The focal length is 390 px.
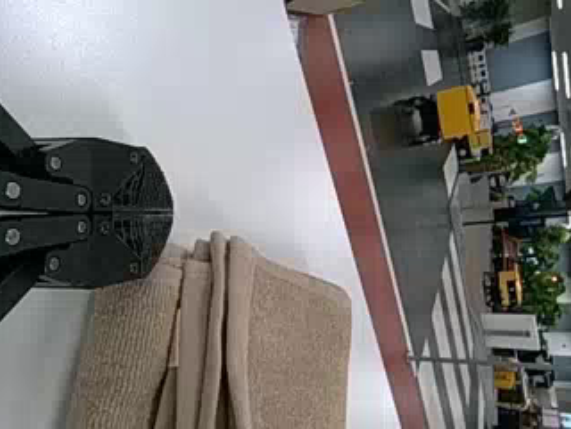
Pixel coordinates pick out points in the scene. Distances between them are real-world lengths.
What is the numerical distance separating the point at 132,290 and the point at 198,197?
0.079m

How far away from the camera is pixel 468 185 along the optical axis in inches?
314.62

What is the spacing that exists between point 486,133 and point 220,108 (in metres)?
8.807

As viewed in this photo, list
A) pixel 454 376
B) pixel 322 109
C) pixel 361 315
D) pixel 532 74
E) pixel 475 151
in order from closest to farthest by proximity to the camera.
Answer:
1. pixel 361 315
2. pixel 322 109
3. pixel 454 376
4. pixel 475 151
5. pixel 532 74

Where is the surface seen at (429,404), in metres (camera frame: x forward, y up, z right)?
(3.789, -1.903, 1.439)

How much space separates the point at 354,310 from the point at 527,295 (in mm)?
10354

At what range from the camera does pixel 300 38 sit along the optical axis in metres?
1.962

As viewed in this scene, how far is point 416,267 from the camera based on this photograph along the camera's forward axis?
13.502ft

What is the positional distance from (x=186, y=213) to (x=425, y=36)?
7288 mm

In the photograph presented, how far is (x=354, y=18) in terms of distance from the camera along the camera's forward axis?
3304mm

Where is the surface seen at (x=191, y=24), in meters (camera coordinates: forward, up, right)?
(0.275, 0.135, -0.066)

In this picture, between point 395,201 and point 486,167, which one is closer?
point 395,201

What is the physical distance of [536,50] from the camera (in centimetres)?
1175.2

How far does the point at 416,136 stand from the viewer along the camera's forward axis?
4.603 m

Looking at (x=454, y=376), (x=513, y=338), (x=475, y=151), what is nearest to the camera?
(x=454, y=376)

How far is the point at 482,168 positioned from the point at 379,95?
5337 mm

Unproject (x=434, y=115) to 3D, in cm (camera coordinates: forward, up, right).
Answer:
(443.5, 116.0, 174.7)

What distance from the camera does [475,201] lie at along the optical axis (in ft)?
27.660

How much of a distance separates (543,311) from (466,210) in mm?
4145

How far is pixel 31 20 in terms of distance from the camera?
185mm

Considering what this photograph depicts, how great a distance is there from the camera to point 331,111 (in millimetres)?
2670

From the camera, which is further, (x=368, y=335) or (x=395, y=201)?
(x=395, y=201)

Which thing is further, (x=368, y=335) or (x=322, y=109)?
(x=322, y=109)
